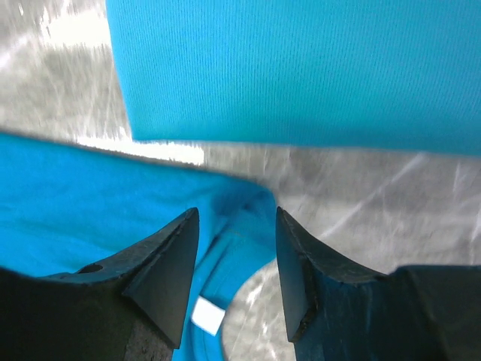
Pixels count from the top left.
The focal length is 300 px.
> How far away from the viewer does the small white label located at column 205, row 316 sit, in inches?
About 8.4 in from the camera.
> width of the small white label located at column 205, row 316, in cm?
That'd be about 2.3 cm.
